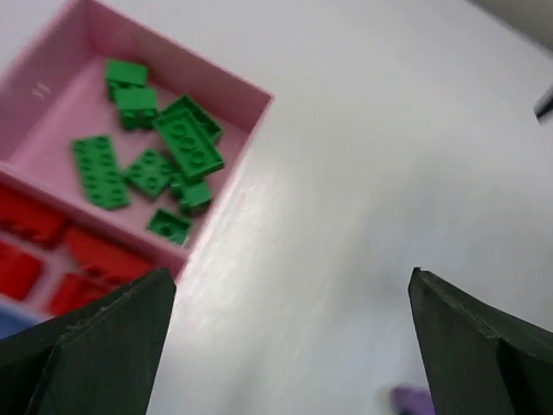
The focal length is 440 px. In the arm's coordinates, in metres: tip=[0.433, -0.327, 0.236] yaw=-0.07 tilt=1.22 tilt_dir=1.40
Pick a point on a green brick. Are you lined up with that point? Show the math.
Green brick: at (94, 154)
Going straight down, the gripper lands at: (223, 339)
Offset right in the image ≈ -0.115 m
Offset up in the image ≈ 0.141 m
Image right, in the arm's axes = (cos(yaw), sin(yaw)) = (cos(-0.07), sin(-0.07)) = (0.998, -0.070)
Image up, in the arm's axes = (-sin(yaw), cos(yaw)) = (0.070, 0.998)
Move = offset right * image right + offset up * image up = -0.115 * (0.998, -0.070) + 0.141 * (0.070, 0.998) = (-0.105, 0.149) m
Goal = tip + move = (0.433, -0.327) + (-0.105, 0.149) = (0.328, -0.178) m
Distance to move = sqrt((-0.105)^2 + 0.149^2) = 0.182 m
Lined up (within 0.02 m)? 0.182 >= 0.02, so no
